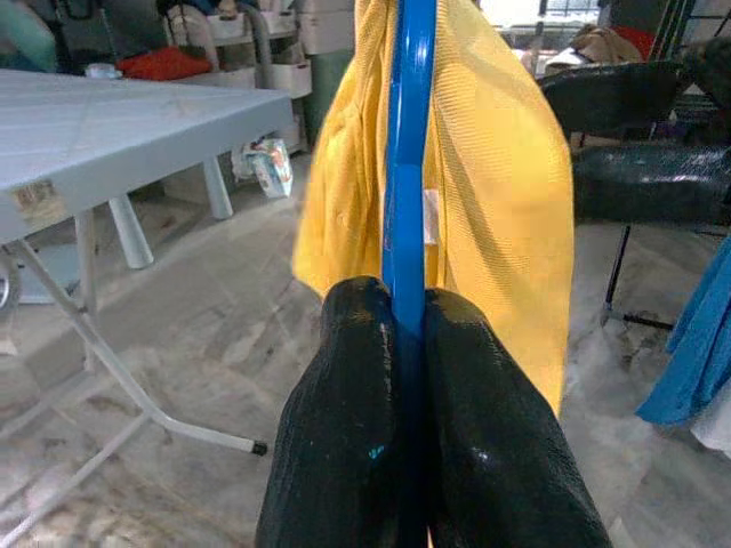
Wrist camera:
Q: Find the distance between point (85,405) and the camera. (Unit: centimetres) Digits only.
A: 106.0
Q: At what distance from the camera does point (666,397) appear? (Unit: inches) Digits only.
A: 35.3
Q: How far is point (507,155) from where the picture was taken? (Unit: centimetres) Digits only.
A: 12.9
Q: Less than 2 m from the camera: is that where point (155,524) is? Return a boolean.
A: true
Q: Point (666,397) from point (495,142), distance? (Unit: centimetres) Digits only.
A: 97.9
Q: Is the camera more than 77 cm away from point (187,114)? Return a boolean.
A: false
